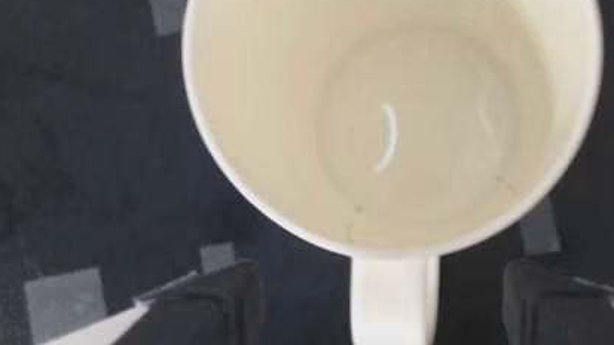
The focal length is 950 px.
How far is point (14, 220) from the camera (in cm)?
27.2
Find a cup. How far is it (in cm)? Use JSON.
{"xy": [393, 75], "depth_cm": 26.0}
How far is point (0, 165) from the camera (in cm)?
27.3
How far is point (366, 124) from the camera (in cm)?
26.0
